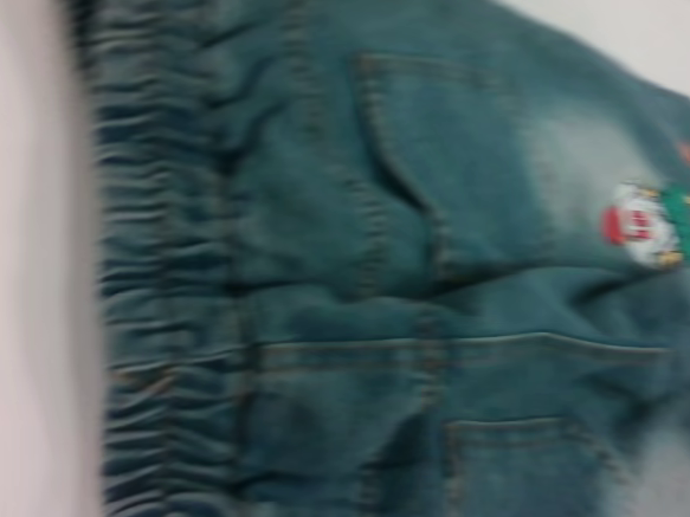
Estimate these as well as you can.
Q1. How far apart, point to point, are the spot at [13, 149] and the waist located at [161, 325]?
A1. approximately 71 millimetres

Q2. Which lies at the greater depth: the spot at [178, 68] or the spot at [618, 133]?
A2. the spot at [618, 133]

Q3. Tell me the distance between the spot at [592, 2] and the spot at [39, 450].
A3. approximately 465 millimetres

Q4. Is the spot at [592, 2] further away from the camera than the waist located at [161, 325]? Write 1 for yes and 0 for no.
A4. 1

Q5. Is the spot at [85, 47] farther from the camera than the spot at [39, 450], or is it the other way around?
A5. the spot at [85, 47]

